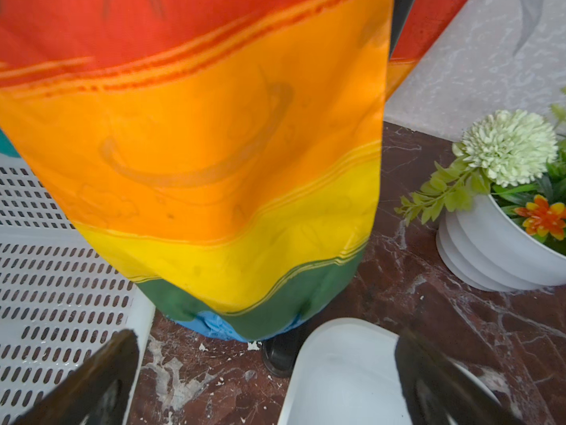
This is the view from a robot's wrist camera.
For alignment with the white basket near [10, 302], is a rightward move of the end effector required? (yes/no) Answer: No.
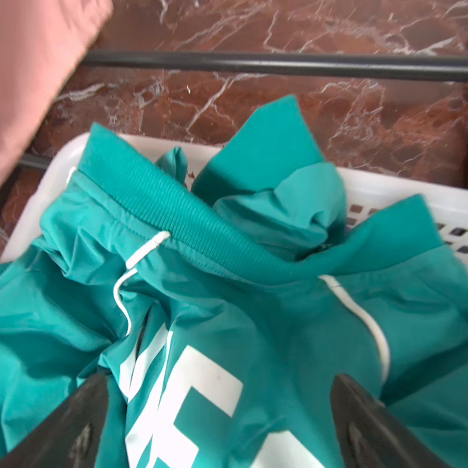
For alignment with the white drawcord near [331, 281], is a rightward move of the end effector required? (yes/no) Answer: Yes.
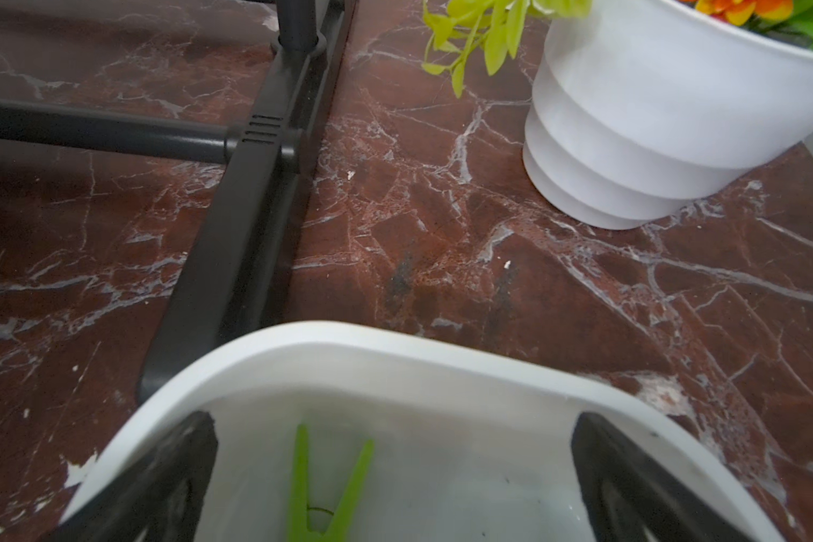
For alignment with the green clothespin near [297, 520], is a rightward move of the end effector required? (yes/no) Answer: No.
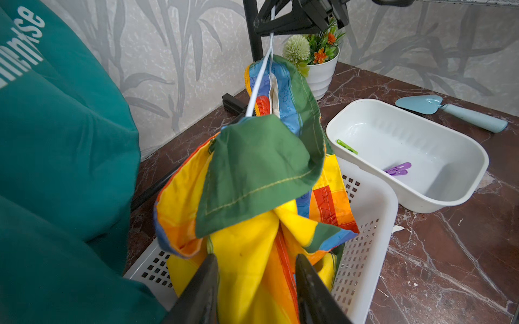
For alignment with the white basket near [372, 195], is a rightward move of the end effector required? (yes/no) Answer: Yes.
